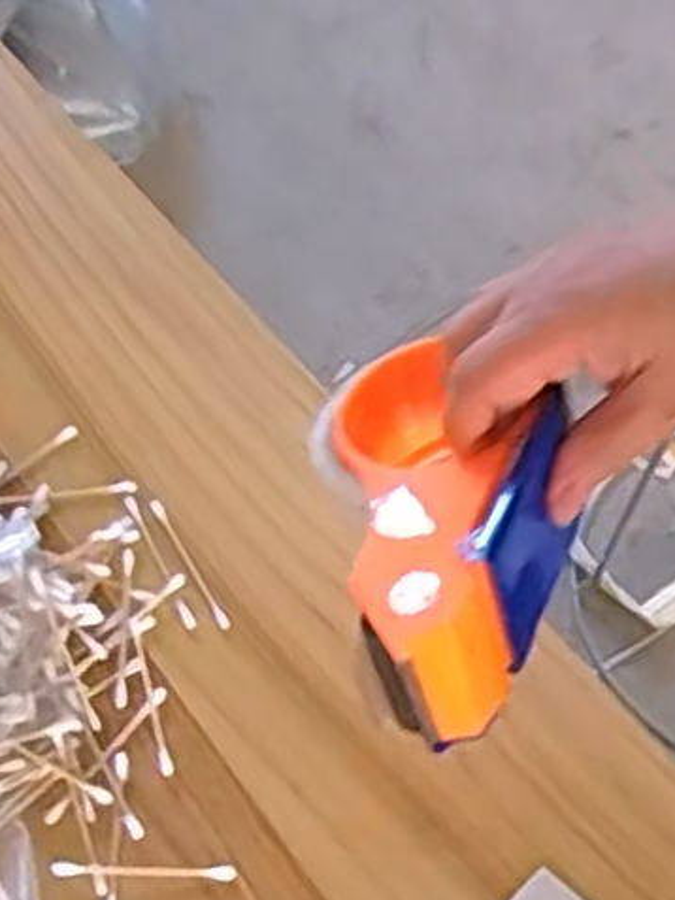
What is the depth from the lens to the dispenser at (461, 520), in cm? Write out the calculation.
Edges: (397, 346), (477, 738)
True size across the view ≈ 14.1 cm
Size in the image = √((477 - 397)² + (738 - 346)²) = 400 px
Focal length ≈ 1300 px
Distance from the camera = focal length · true size / size in the image = 1300 · 14.1 / 400 = 45.8 cm
